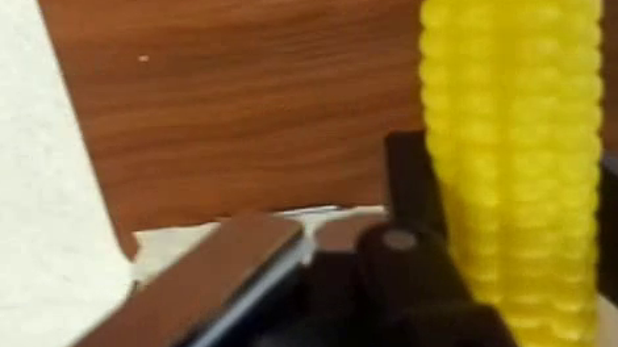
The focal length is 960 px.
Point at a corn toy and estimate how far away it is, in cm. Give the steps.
Position in the image: (509, 19)
Opposite edges: (425, 128), (601, 133)
Size in the image = √((601 − 425)² + (133 − 128)²) = 176 px
Physical size ≈ 2.8 cm
Depth = focal length × physical size / size in the image = 960 × 2.8 / 176 = 15.3 cm
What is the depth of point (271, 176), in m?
0.38
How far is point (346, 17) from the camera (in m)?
0.34
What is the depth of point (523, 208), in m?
0.15
